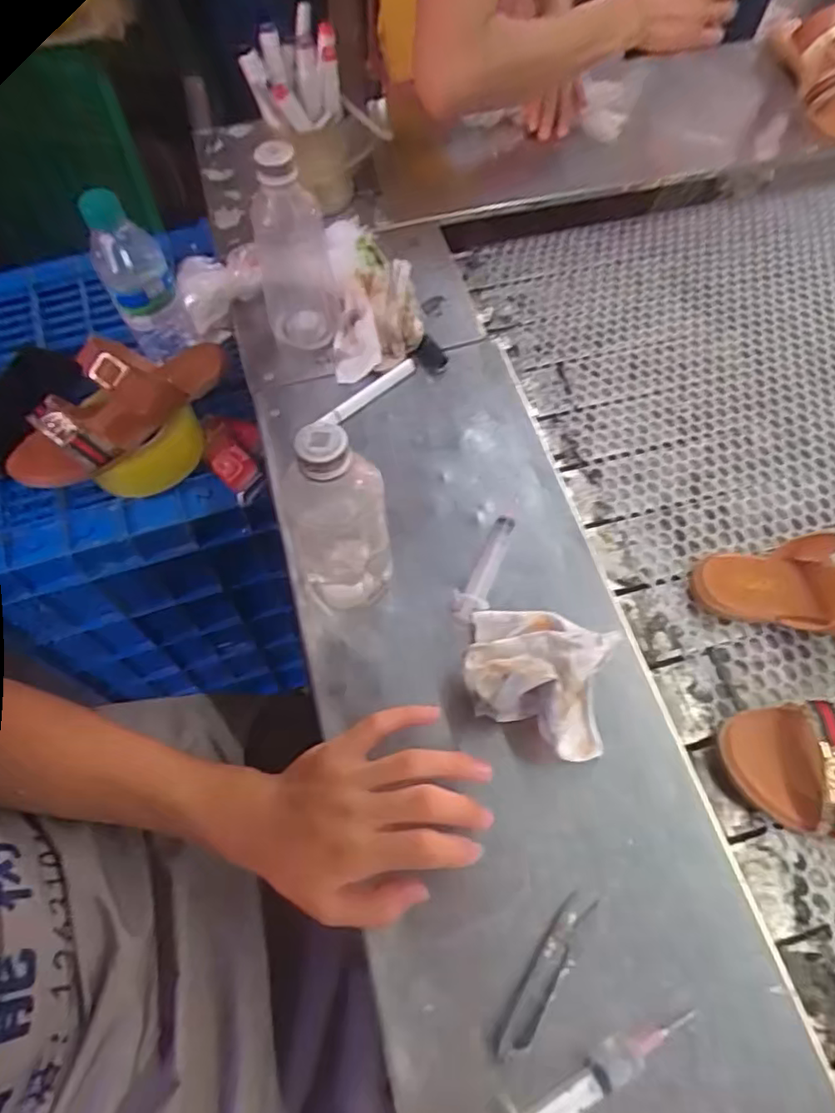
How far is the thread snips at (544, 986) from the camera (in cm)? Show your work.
Endpoints: (583, 898), (498, 1060)
Real span ≈ 11.1 cm
Span in the image = √((583 − 498)² + (1060 − 898)²) = 183 px
Focal length ≈ 630 px
Distance = focal length × real span / span in the image = 630 × 11.1 / 183 = 38.2 cm
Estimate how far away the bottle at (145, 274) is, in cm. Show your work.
Endpoints: (91, 189), (175, 356)
Real span ≈ 18.4 cm
Span in the image = √((175 − 91)² + (356 − 189)²) = 187 px
Distance = focal length × real span / span in the image = 630 × 18.4 / 187 = 62.0 cm
